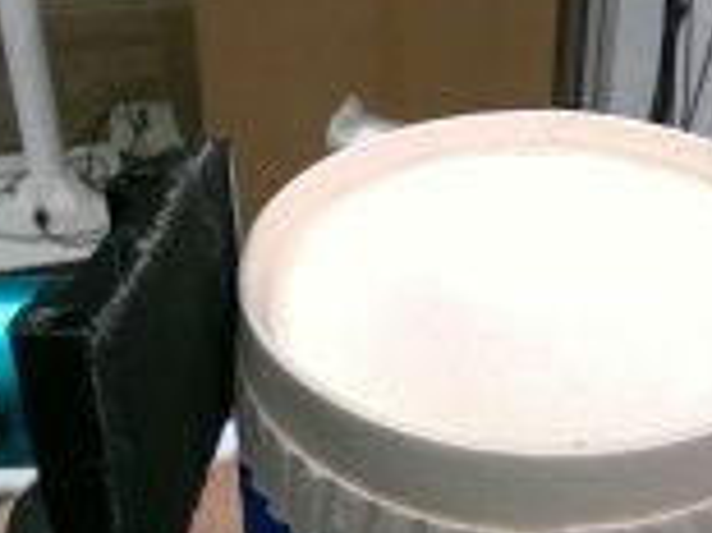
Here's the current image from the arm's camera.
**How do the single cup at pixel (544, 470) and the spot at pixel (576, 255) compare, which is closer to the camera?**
the single cup at pixel (544, 470)

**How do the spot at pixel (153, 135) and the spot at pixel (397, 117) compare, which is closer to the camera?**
the spot at pixel (397, 117)

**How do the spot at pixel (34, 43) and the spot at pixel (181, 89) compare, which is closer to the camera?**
the spot at pixel (34, 43)

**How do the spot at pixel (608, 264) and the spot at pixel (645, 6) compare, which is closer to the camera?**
the spot at pixel (608, 264)

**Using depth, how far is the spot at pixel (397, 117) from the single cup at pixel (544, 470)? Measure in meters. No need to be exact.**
about 2.0 m

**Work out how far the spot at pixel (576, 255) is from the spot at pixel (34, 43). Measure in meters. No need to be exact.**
about 2.2 m

